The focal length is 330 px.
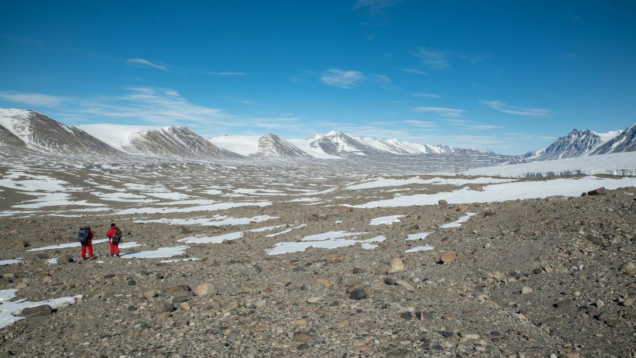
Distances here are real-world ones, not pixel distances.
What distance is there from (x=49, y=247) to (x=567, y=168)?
79.3 meters

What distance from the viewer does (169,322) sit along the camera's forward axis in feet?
27.7

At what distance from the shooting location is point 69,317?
8.77 meters

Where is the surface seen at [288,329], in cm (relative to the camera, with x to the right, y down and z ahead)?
(-70, 357, 785)

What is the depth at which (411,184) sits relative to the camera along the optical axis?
2025 inches

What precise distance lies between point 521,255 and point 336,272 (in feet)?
22.8

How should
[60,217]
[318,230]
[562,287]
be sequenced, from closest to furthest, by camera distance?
1. [562,287]
2. [318,230]
3. [60,217]

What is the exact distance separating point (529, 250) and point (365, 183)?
2047 inches

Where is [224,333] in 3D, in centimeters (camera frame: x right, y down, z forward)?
(-216, 358, 766)

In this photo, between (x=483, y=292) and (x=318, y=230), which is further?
(x=318, y=230)

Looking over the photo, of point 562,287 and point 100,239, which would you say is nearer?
point 562,287

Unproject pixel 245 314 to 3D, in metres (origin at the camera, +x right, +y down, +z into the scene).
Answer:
(-1.93, 3.60, 8.78)

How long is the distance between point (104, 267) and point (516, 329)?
15.4m

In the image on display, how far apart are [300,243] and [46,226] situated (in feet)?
79.5

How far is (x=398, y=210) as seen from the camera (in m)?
29.0

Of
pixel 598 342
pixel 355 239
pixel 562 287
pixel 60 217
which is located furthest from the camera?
pixel 60 217

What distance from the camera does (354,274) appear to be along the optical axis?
12.4 meters

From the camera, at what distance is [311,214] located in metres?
30.8

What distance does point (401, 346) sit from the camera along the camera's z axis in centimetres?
703

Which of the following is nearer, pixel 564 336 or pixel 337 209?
pixel 564 336

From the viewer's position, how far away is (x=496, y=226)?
1733cm

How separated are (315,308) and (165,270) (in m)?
7.70

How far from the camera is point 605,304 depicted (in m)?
8.41
